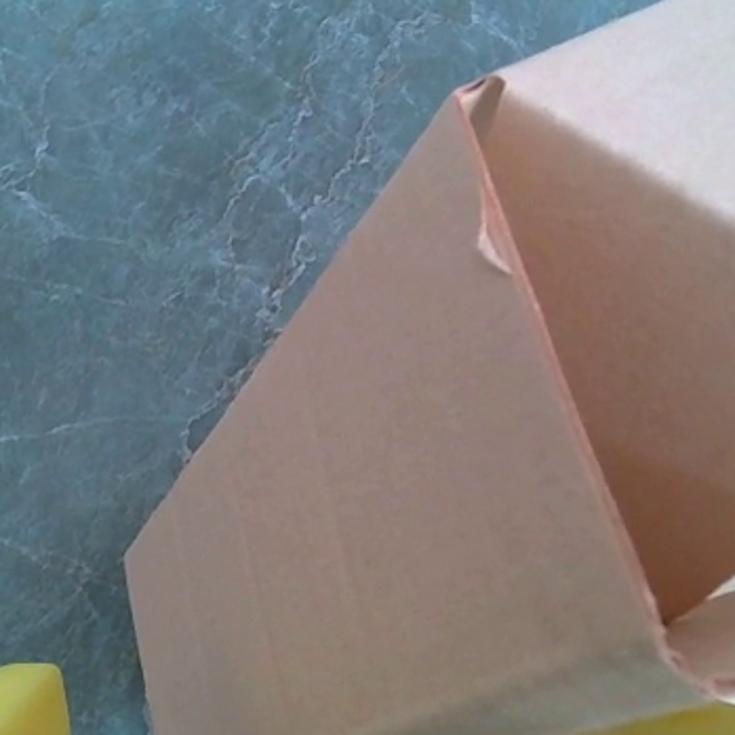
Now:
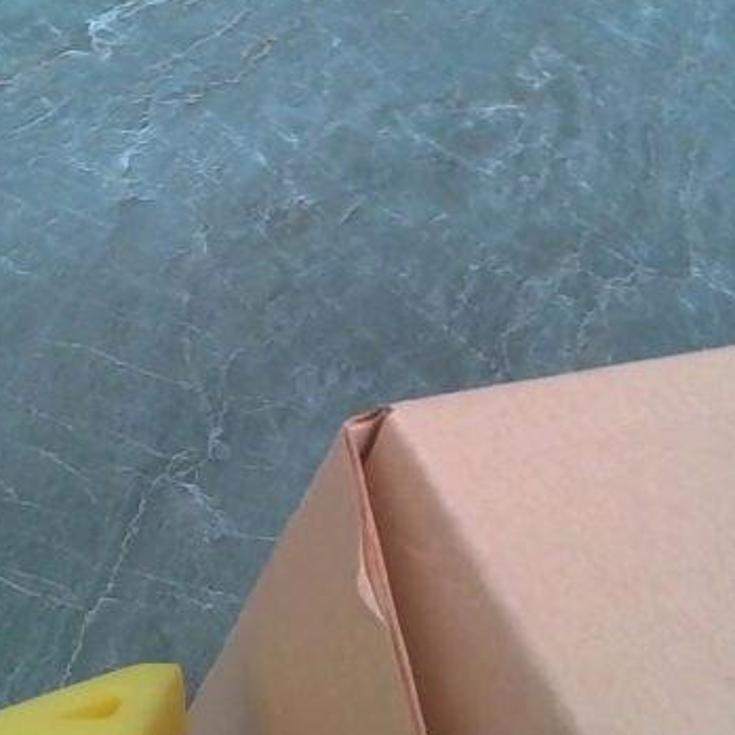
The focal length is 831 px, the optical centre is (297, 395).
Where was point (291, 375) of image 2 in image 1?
[109, 97]
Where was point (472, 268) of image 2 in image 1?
[273, 6]
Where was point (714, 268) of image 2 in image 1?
[492, 16]
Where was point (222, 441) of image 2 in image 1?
[48, 154]
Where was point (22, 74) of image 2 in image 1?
out of view
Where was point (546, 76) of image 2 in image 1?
out of view
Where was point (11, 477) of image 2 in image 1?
out of view
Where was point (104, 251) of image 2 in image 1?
out of view
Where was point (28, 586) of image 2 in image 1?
out of view
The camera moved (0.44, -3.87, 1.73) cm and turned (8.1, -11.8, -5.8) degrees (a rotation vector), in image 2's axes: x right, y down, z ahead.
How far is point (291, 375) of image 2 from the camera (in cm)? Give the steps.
Same point in image 1: (109, 97)
Lens distortion: small
Corrected for the turn = (109, 97) rotated by (-8.1, 11.8, 5.8) degrees = (310, 221)
Shift in y = 221 - 375 = -154 px
Pixels from centre = 221 - 395 = -174 px
Depth = (focal length * move down - pixels from centre * move ahead) / shift = (831 * (-3.87) - (-174) * 1.73) / (-154) = (-3215.97 - (-301.02)) / (-154) = -2914.95 / (-154) = 18.9 cm
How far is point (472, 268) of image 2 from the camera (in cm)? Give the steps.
Same point in image 1: (273, 6)
Lens distortion: small
Corrected for the turn = (273, 6) rotated by (-8.1, 11.8, 5.8) degrees = (475, 143)
Shift in y = 143 - 268 = -125 px
Pixels from centre = 143 - 395 = -252 px
Depth = (focal length * move down - pixels from centre * move ahead) / shift = (831 * (-3.87) - (-252) * 1.73) / (-125) = (-3215.97 - (-435.96)) / (-125) = -2780.01 / (-125) = 22.2 cm
